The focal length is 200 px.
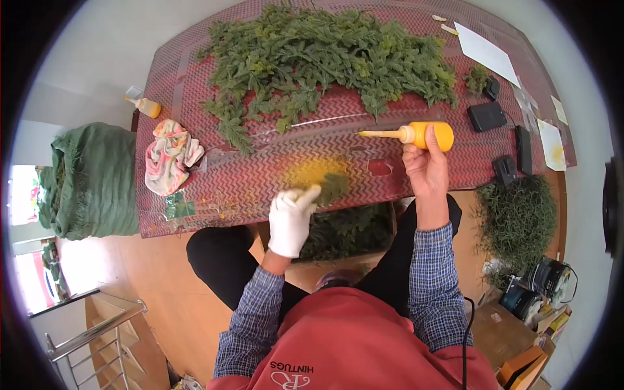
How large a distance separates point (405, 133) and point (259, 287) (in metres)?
0.370

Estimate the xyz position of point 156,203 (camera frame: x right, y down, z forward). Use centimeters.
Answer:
(-52.4, -1.0, 50.9)

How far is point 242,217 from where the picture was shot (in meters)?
0.465

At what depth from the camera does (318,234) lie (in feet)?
2.104

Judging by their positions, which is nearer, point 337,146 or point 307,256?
point 337,146

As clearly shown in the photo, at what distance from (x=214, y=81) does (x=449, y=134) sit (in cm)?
59.7

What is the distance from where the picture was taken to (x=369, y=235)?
0.632 meters

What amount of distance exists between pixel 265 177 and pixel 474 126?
590 mm

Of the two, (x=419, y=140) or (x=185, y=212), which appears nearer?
(x=419, y=140)

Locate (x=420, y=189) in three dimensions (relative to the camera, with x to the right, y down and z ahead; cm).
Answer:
(17.4, -2.8, 29.4)

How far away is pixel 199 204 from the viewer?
1.572 feet

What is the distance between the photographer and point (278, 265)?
358 millimetres

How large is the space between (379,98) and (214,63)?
20.77 inches

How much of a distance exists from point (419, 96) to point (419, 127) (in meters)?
0.223

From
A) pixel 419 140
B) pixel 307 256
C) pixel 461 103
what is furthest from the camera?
pixel 307 256

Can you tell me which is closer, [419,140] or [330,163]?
[419,140]

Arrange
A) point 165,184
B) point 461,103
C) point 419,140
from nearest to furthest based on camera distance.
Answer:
point 419,140 < point 461,103 < point 165,184

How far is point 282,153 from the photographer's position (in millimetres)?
446

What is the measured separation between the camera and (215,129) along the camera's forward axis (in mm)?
465

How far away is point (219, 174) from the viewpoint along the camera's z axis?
1.533 ft

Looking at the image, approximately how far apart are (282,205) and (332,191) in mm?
123

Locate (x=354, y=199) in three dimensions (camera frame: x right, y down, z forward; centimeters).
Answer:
(8.8, -1.7, 43.5)

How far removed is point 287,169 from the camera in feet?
1.465
